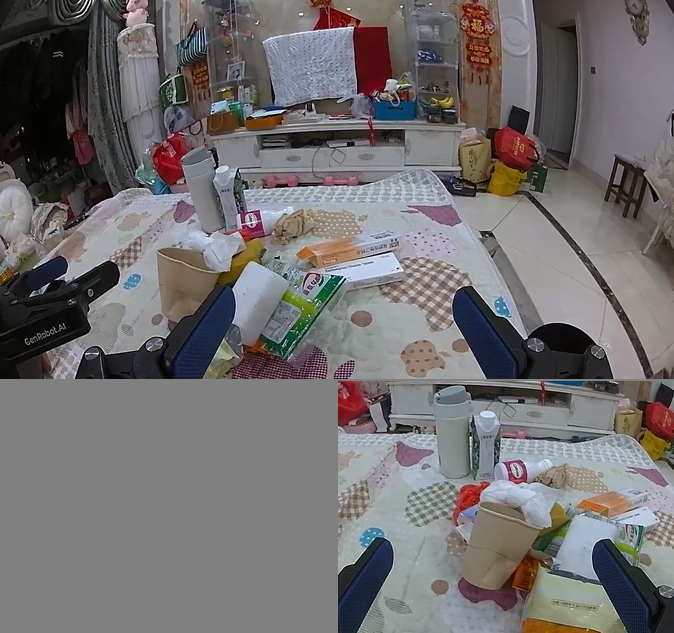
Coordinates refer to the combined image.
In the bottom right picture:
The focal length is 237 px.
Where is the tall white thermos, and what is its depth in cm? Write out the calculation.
Pixel: (452, 433)
Opposite edges: (436, 434), (470, 431)
Apparent size = √((470 - 436)² + (434 - 431)²) = 34 px
Real size ≈ 6.4 cm
Distance from the camera = focal length × real size / apparent size = 237 × 6.4 / 34 = 44.6 cm
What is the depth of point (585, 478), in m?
0.48
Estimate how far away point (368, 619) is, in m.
0.21
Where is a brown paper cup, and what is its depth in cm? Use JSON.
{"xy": [497, 544], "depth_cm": 23.6}
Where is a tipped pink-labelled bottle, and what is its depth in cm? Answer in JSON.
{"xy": [521, 470], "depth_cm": 42.7}
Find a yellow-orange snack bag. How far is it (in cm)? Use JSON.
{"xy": [569, 625], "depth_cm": 15.7}
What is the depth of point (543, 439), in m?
1.88
